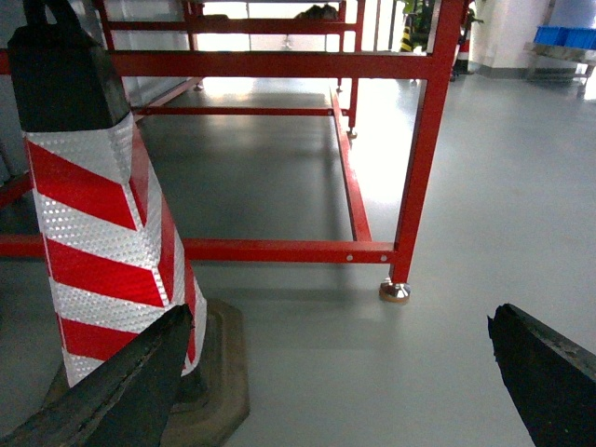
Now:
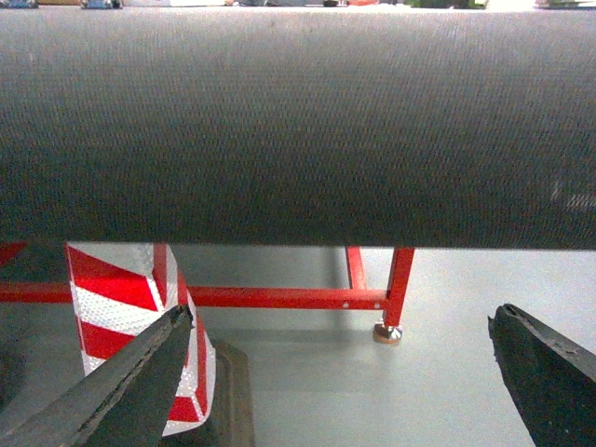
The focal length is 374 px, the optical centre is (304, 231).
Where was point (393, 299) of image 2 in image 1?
[401, 252]
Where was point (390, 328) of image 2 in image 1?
[397, 285]
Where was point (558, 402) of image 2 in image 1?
on the gripper
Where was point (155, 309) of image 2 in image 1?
[133, 226]
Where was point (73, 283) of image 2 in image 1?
[36, 189]
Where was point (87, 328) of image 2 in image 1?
[53, 246]
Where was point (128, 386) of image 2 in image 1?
on the gripper
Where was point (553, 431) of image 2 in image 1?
on the gripper
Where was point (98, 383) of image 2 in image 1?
on the gripper
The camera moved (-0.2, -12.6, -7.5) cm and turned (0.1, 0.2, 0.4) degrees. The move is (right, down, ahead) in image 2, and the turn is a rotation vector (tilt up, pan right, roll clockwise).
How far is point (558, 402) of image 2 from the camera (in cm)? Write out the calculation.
In image 1: it moves with the camera, so can't triangulate
Estimated depth ≈ 7.9 cm
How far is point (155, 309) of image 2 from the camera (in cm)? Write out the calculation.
In image 1: (133, 226)
Lens distortion: small
Corrected for the turn = (133, 226) rotated by (-0.1, -0.2, -0.4) degrees = (131, 228)
Disparity in y = 228 - 309 = -81 px
Pixels from centre = 228 - 231 = -3 px
Depth = (focal length * move down - pixels from centre * move ahead) / disparity = (374 * (-12.6) - (-3) * (-7.5)) / (-81) = (-4712.4 - 22.5) / (-81) = -4734.9 / (-81) = 58.5 cm
